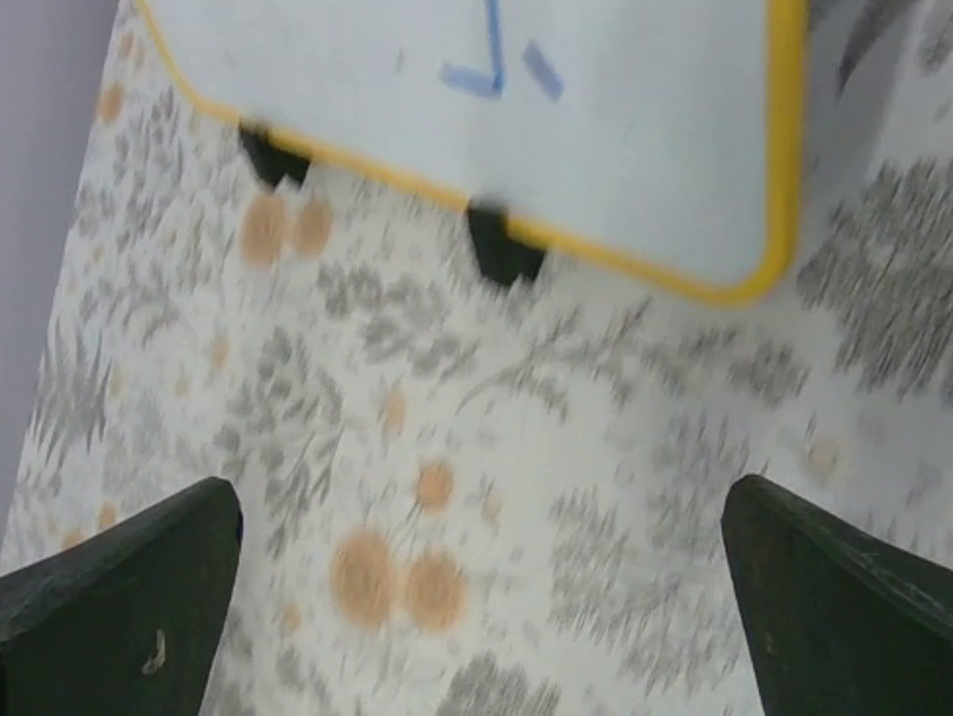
Q1. What is the forward (approach-axis) distance from the jaw tips to the board at [536, 63]? Use centimetres. Digits only.
A1. 12.3

Q2. How much lateral travel brings the tool tip in line with the board at [536, 63]? Use centimetres. Digits only. Use signs: + is right.
A2. +1.4

